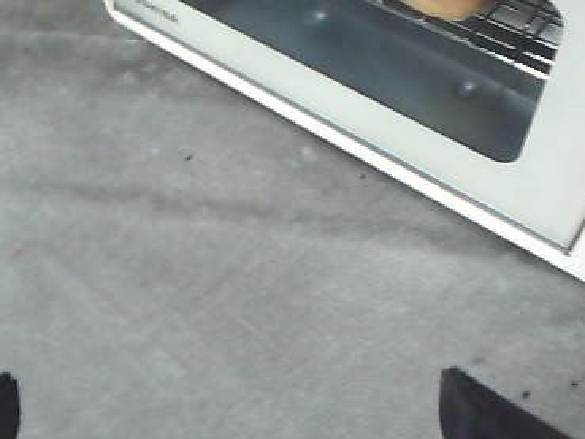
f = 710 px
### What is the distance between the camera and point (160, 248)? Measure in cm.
37.8

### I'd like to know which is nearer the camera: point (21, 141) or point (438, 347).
point (438, 347)

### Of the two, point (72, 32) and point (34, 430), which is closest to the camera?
point (34, 430)

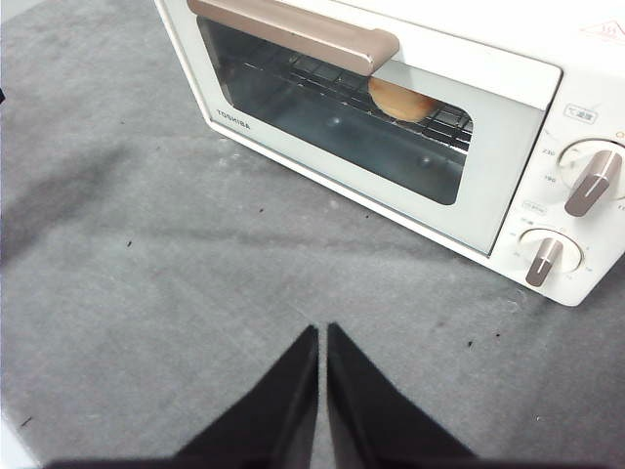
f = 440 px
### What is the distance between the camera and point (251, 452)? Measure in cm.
6.7

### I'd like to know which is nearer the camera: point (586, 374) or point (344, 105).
point (586, 374)

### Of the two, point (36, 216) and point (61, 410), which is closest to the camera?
point (61, 410)

